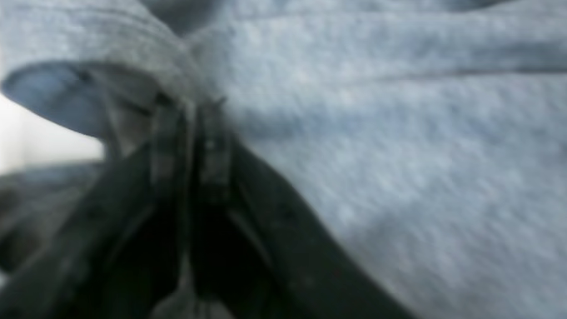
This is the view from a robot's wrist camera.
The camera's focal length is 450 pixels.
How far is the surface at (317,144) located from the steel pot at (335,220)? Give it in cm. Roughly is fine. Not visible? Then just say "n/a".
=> n/a
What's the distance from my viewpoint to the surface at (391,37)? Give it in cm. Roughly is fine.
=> 18 centimetres
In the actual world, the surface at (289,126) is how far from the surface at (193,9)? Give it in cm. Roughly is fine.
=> 6 centimetres
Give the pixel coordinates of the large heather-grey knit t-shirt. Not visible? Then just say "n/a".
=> (402,117)
